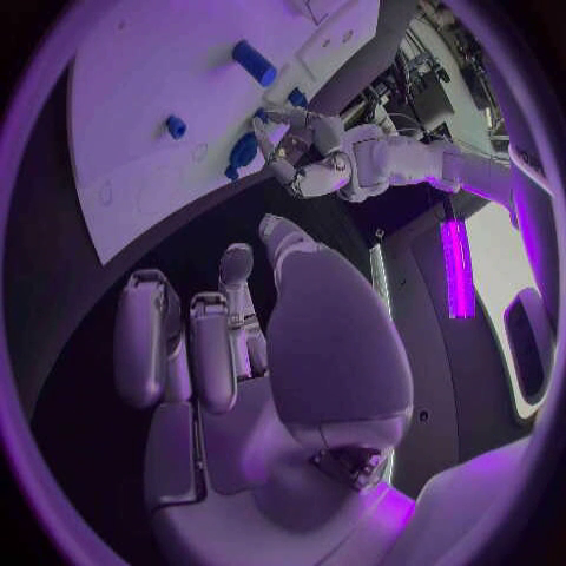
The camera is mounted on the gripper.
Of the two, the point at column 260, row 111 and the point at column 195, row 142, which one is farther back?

the point at column 260, row 111

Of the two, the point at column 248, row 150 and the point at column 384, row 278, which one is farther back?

the point at column 384, row 278

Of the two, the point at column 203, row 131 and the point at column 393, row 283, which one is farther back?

the point at column 393, row 283

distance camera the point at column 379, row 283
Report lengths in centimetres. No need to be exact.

roughly 250 cm

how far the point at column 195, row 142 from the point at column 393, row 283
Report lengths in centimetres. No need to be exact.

roughly 290 cm

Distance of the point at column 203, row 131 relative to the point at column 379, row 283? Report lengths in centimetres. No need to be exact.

roughly 300 cm

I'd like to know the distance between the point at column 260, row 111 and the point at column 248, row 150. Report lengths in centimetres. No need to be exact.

roughly 6 cm

